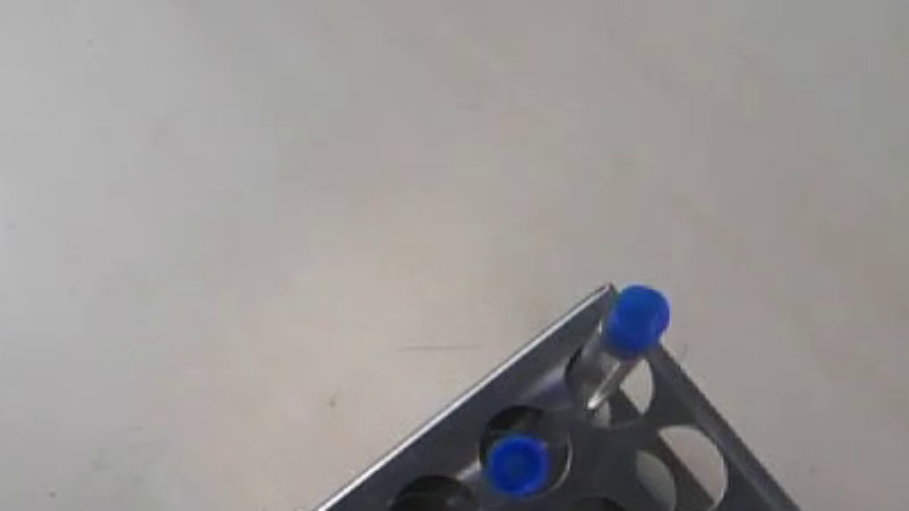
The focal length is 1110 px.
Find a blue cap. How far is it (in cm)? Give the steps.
Position in the image: (638, 319)
Edge pixels: (610, 309), (661, 335)
Span in pixels = sqrt((661 - 610)**2 + (335 - 309)**2) = 57 px
Real span ~ 1.1 cm
Depth = focal length * real span / span in pixels = 1110 * 1.1 / 57 = 21.4 cm
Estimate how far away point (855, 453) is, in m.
0.34
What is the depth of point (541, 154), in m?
0.35
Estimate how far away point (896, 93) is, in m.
0.37
